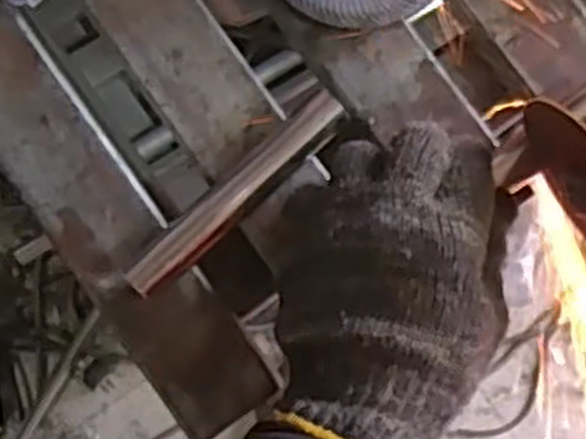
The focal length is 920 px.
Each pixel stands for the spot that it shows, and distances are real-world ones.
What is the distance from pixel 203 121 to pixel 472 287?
15.5 cm

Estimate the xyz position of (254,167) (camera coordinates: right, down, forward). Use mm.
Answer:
(-18, -24, 427)

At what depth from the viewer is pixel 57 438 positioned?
121.6cm

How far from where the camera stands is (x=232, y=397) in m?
0.429

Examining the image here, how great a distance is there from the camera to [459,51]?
0.467 metres

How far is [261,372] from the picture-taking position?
1.412ft

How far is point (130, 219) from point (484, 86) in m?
0.190

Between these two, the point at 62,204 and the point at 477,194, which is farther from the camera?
the point at 62,204

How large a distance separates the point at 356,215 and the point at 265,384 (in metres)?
0.104

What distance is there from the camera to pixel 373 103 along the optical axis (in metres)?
0.439

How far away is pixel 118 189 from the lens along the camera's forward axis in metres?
0.438

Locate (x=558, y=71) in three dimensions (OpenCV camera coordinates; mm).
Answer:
(127, -71, 437)

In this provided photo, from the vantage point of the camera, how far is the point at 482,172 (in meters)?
0.393

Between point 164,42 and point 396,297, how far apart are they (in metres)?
0.175

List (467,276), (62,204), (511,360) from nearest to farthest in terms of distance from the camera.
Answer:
(467,276) < (62,204) < (511,360)

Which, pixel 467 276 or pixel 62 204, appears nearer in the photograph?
pixel 467 276

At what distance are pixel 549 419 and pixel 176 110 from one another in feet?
3.105

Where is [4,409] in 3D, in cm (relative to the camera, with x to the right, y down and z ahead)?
(-36.9, 24.3, 119.9)

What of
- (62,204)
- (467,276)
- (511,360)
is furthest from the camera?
(511,360)

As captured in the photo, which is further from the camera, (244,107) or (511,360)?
(511,360)

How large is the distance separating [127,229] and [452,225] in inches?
6.26

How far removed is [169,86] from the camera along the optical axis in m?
0.442

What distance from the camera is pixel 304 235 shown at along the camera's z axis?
38.8 cm
